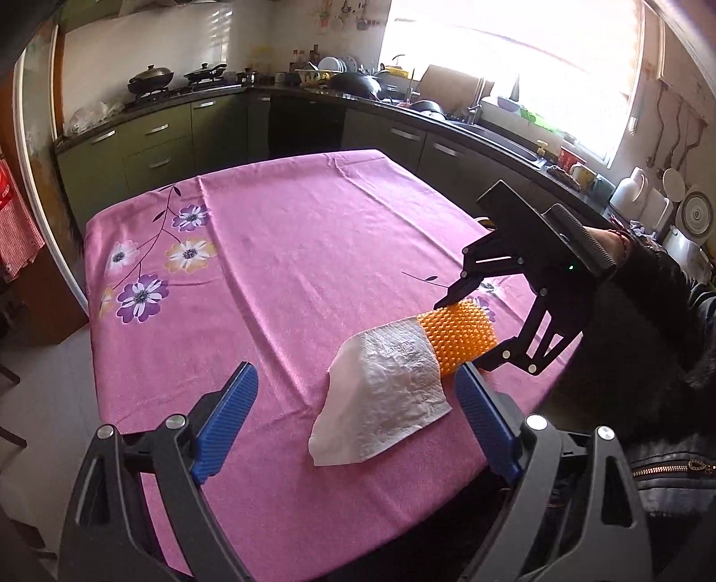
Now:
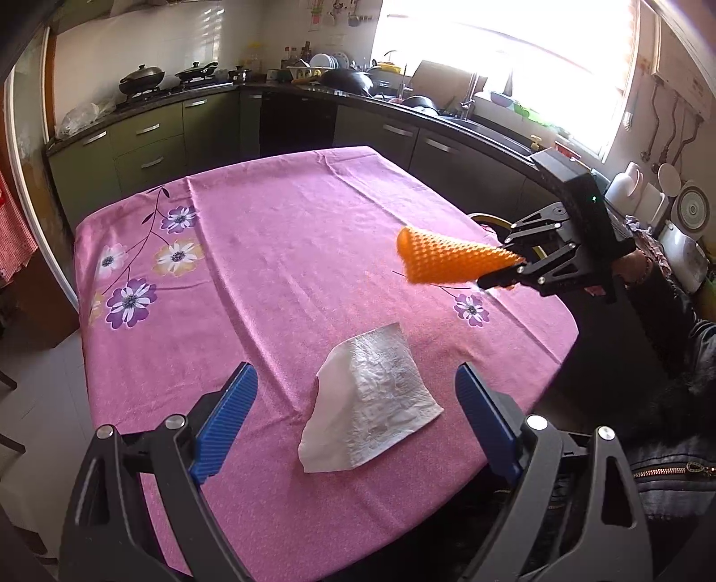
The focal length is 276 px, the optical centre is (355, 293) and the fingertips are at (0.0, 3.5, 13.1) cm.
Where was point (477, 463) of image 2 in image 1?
[481, 460]
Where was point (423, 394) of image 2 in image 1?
[437, 390]
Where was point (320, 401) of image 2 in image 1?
[331, 396]
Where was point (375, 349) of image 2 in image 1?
[387, 343]
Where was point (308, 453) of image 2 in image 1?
[318, 446]
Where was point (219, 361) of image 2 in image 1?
[230, 356]
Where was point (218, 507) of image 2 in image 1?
[227, 500]
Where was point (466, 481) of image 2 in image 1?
[472, 477]
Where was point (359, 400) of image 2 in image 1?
[369, 393]
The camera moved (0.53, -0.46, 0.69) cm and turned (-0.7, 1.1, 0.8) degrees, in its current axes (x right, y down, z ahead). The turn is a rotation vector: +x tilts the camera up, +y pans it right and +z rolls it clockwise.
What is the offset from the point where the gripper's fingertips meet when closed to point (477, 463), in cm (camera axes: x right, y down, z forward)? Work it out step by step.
Match in image 1: (481, 460)
Lens distortion: too large to triangulate
Estimated depth: about 18.1 cm
Right of the camera: about 10.1 cm
Down from the camera: about 14.1 cm
From the fingertips = (right, down, depth) - fingertips = (10.1, 14.1, 18.1) - (0.0, 3.5, 13.1) = (10.1, 10.6, 5.0) cm
Between the fingers? no
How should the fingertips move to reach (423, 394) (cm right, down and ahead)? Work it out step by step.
Match in image 1: (437, 390)
Lens distortion: small
Corrected for the turn = (437, 390) rotated by (0.7, -1.1, -0.8) degrees = (432, 385)
Shift in x = 432 - 423 = 9 px, too small to triangulate
Estimated depth: about 20.4 cm
Right of the camera: about 5.4 cm
Down from the camera: about 8.0 cm
From the fingertips = (right, down, depth) - fingertips = (5.4, 8.0, 20.4) - (0.0, 3.5, 13.1) = (5.4, 4.5, 7.3) cm
Between the fingers? no
